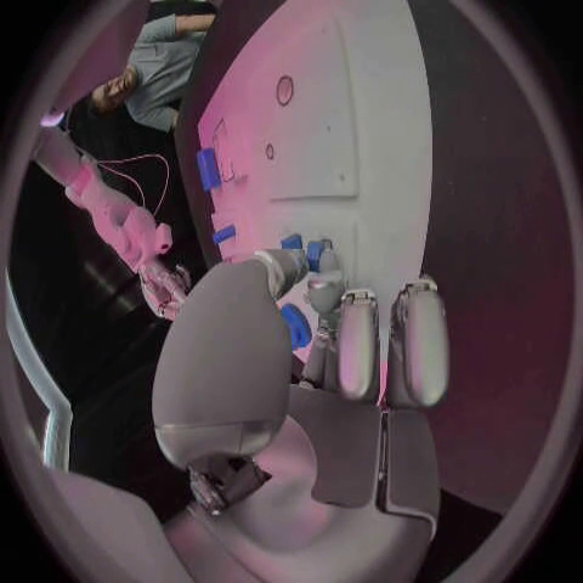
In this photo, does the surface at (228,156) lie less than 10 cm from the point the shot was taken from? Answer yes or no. no
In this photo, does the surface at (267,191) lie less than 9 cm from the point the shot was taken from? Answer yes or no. no
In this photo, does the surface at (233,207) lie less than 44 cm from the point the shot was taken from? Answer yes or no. yes
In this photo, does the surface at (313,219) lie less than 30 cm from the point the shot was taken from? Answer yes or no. yes
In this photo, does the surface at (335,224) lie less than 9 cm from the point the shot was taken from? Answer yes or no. no
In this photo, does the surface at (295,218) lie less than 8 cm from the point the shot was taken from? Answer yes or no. no
